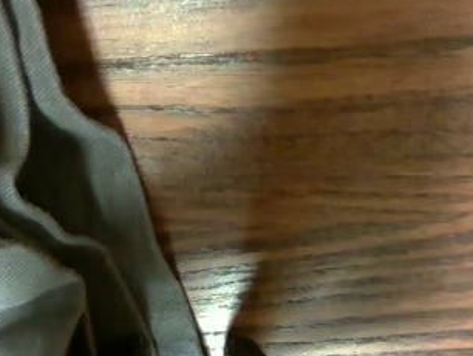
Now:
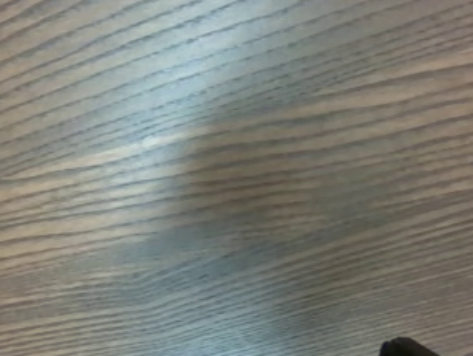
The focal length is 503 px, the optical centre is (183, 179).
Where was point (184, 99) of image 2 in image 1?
out of view
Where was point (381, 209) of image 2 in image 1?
out of view
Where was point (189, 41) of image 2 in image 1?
out of view
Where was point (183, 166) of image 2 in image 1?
out of view
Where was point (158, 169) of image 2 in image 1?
out of view
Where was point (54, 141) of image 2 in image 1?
out of view
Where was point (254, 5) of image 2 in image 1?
out of view
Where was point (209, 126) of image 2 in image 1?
out of view
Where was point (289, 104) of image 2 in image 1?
out of view
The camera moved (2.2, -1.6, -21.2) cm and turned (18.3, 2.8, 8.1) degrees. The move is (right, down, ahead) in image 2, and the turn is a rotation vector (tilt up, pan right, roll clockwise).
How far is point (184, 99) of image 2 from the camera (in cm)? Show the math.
Match in image 1: out of view, so can't triangulate
Estimated depth ≈ 27.4 cm
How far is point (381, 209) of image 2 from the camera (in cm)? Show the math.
Match in image 1: out of view, so can't triangulate
Estimated depth ≈ 27.5 cm
